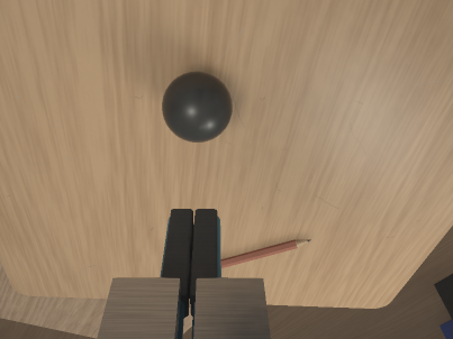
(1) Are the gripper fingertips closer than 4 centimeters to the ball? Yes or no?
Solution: no
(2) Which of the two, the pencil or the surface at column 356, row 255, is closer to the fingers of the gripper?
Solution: the pencil
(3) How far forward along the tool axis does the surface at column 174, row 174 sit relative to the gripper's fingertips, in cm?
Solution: 13.3 centimeters
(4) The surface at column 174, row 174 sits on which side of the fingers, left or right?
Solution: left
